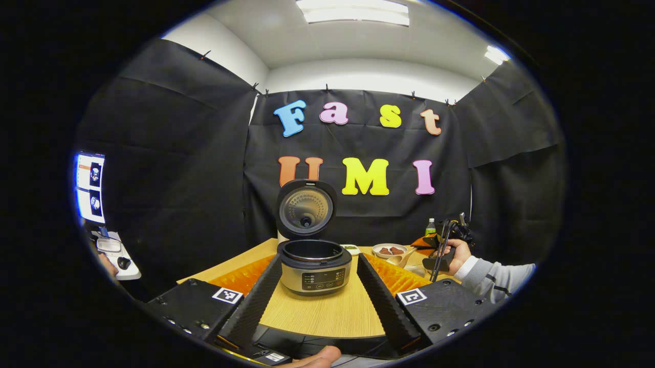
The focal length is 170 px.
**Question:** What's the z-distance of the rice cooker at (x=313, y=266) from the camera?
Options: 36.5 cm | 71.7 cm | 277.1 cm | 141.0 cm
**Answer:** 36.5 cm

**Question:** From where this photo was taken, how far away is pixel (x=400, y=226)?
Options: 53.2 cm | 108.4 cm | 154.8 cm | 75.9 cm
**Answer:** 108.4 cm

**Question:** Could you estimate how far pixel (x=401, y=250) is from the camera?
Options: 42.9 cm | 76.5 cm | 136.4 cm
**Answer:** 76.5 cm

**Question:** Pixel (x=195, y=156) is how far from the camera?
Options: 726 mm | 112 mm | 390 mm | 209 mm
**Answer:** 726 mm

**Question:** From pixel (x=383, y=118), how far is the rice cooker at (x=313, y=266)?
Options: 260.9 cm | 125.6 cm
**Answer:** 125.6 cm

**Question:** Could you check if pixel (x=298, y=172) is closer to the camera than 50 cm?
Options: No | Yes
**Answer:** No

